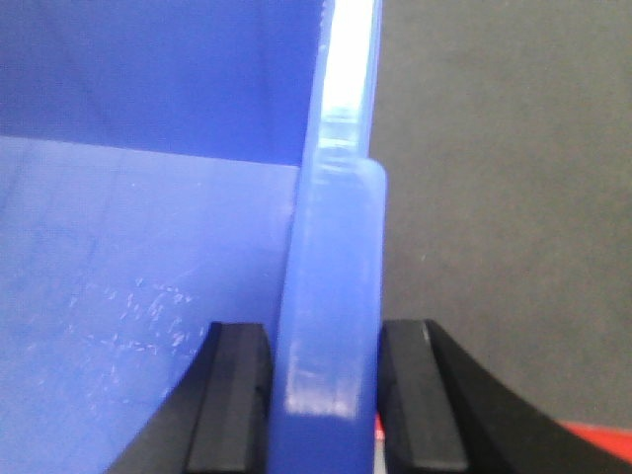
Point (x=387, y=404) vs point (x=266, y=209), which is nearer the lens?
point (x=387, y=404)

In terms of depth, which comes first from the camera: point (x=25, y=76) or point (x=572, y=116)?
point (x=25, y=76)

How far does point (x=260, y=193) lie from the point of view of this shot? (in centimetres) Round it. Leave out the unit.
32

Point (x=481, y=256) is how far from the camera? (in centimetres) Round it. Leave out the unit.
49

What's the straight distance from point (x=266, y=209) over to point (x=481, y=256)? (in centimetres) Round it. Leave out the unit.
26

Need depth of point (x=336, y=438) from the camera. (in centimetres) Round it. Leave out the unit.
10

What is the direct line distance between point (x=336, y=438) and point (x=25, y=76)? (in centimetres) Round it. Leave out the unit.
27

